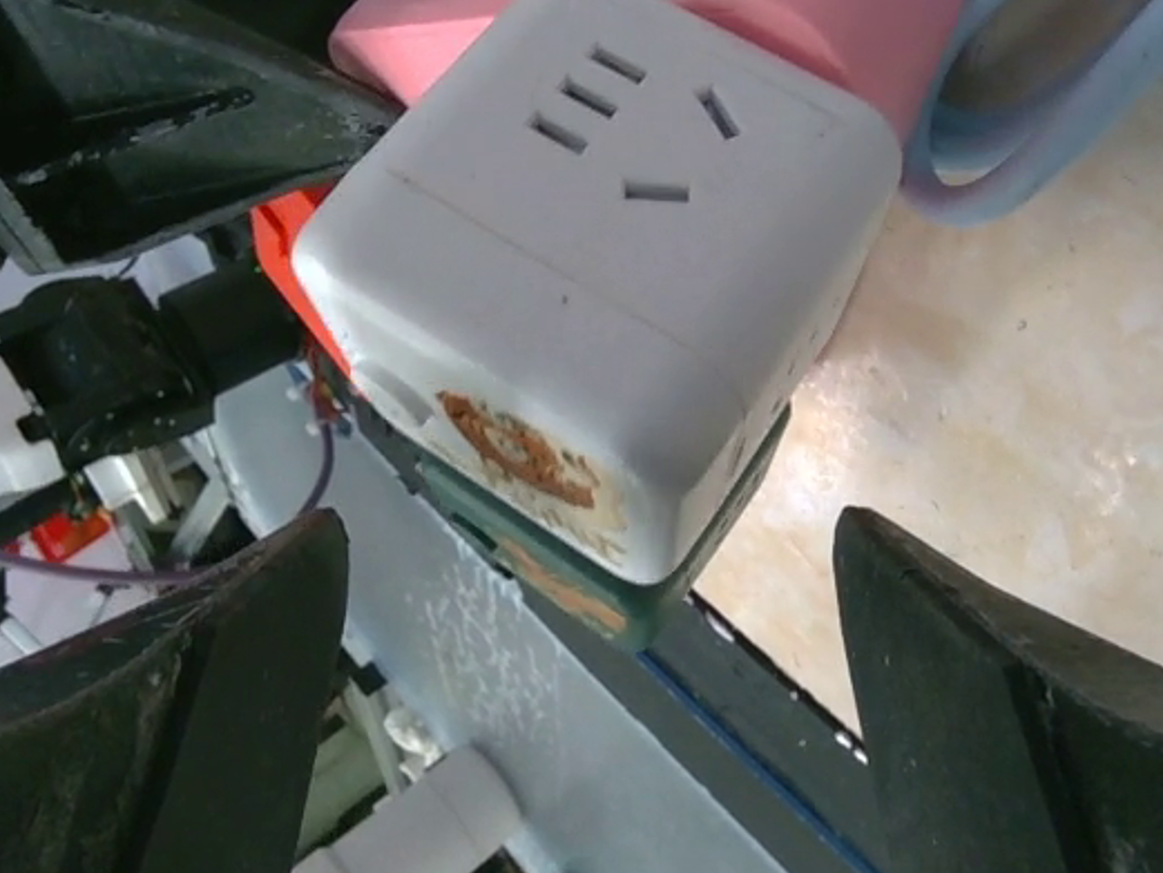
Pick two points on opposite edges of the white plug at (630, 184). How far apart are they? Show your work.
True span ~ 6.7 cm
Opposite edges: (451, 461), (728, 34)
Span in the image = sqrt((728 - 451)**2 + (461 - 34)**2) = 509 px
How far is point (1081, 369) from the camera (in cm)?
19.2
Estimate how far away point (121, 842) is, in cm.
7.7
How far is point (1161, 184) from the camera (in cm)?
16.3
